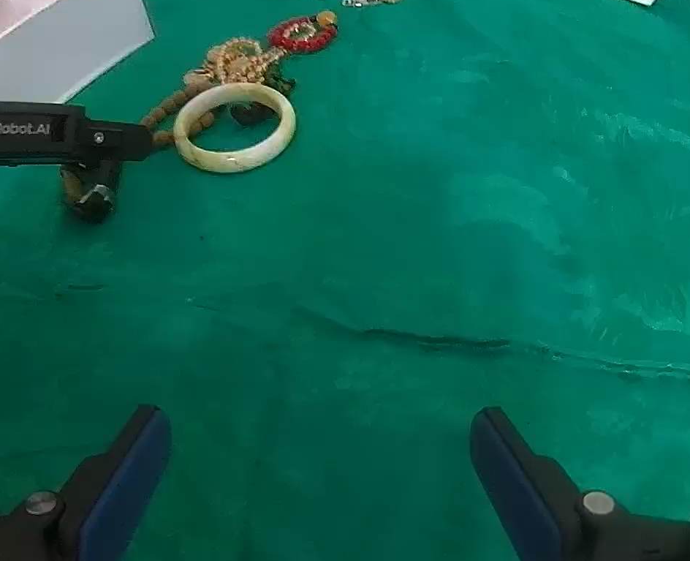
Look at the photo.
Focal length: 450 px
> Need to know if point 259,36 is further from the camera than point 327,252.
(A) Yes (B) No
A
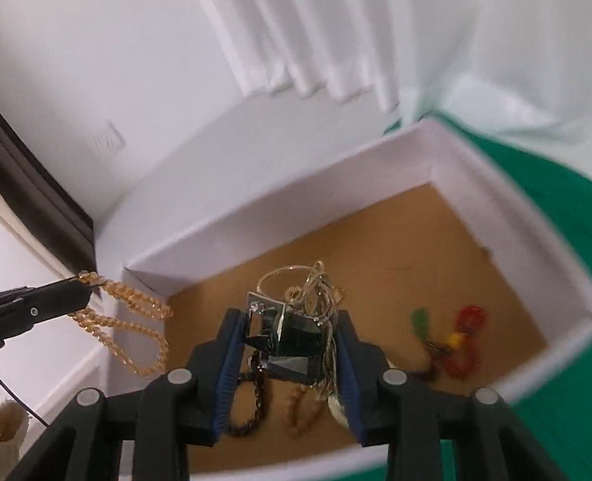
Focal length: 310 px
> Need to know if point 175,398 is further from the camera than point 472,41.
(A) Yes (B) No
B
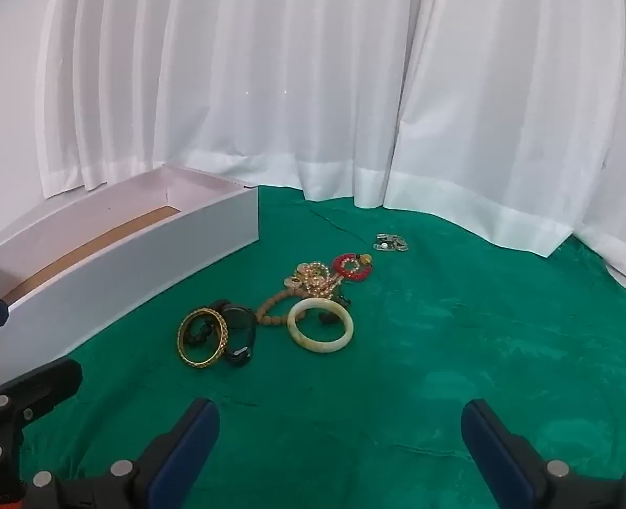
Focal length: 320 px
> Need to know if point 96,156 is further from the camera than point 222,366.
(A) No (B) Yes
B
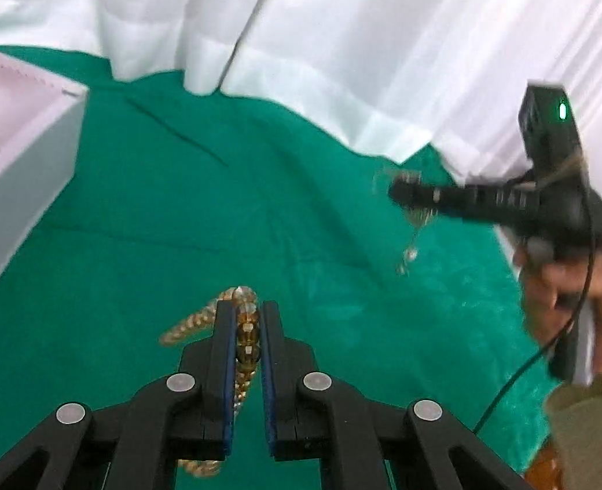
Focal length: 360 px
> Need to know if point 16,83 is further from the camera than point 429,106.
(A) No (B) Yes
A
